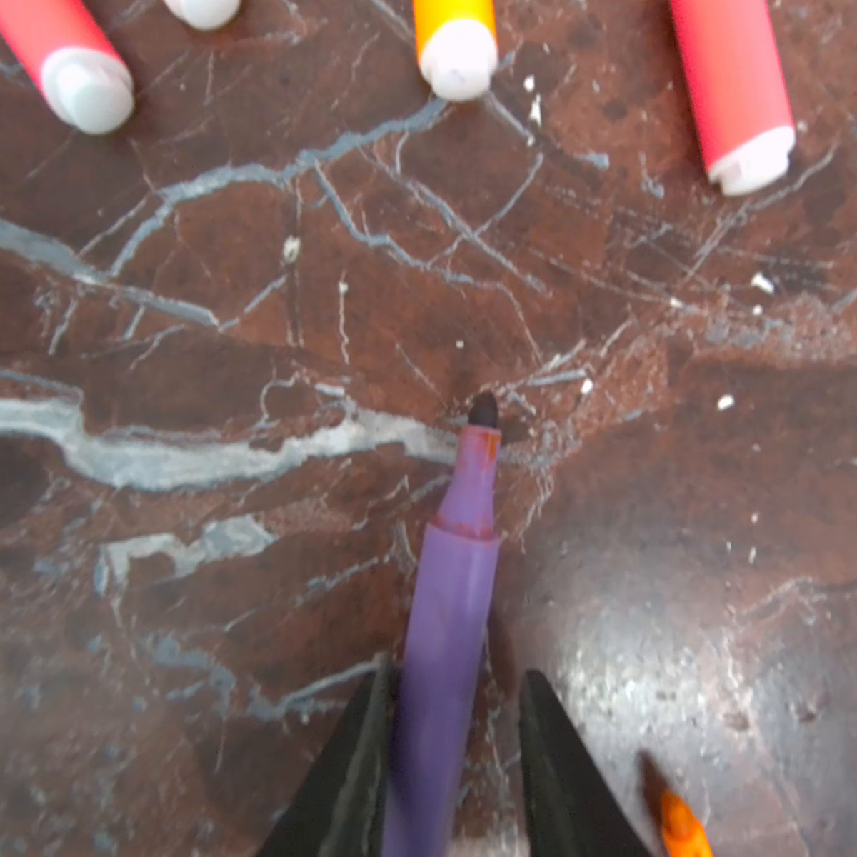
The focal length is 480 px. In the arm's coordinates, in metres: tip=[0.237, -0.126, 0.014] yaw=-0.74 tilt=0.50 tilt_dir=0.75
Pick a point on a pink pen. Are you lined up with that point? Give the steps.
Pink pen: pixel (53, 37)
Spot straight below the gripper: (450, 704)
Error right in the picture: about -0.072 m
Error up in the picture: about 0.117 m
Picture right, in the arm's axes = (cos(yaw), sin(yaw)) = (cos(-0.74), sin(-0.74)) = (0.738, -0.674)
Picture up, in the arm's axes = (-sin(yaw), cos(yaw)) = (0.674, 0.738)
Move = error right * picture right + error up * picture up = -0.072 * (0.738, -0.674) + 0.117 * (0.674, 0.738) = (0.026, 0.135) m
Target = tip + move = (0.237, -0.126) + (0.026, 0.135) = (0.263, 0.009) m
Distance to move = sqrt(0.026^2 + 0.135^2) = 0.137 m
Lined up (within 0.02 m)? 0.137 >= 0.02, so no
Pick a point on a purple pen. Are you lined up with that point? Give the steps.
Purple pen: pixel (453, 590)
Spot straight below the gripper: (450, 704)
Error right in the picture: about 0.000 m
Error up in the picture: about 0.022 m
Picture right, in the arm's axes = (cos(yaw), sin(yaw)) = (cos(-0.74), sin(-0.74)) = (0.738, -0.674)
Picture up, in the arm's axes = (-sin(yaw), cos(yaw)) = (0.674, 0.738)
Move = error right * picture right + error up * picture up = 0.000 * (0.738, -0.674) + 0.022 * (0.674, 0.738) = (0.015, 0.016) m
Target = tip + move = (0.237, -0.126) + (0.015, 0.016) = (0.252, -0.110) m
Distance to move = sqrt(0.015^2 + 0.016^2) = 0.022 m
Lined up (within 0.02 m)? 0.022 >= 0.02, so no
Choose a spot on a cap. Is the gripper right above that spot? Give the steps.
Cap: pixel (458, 61)
Spot straight below the gripper: (450, 704)
Error right in the picture: about 0.002 m
Error up in the picture: about 0.116 m
Picture right, in the arm's axes = (cos(yaw), sin(yaw)) = (cos(-0.74), sin(-0.74)) = (0.738, -0.674)
Picture up, in the arm's axes = (-sin(yaw), cos(yaw)) = (0.674, 0.738)
Move = error right * picture right + error up * picture up = 0.002 * (0.738, -0.674) + 0.116 * (0.674, 0.738) = (0.080, 0.084) m
Target = tip + move = (0.237, -0.126) + (0.080, 0.084) = (0.317, -0.042) m
Distance to move = sqrt(0.080^2 + 0.084^2) = 0.116 m
Lined up (within 0.02 m)? 0.116 >= 0.02, so no
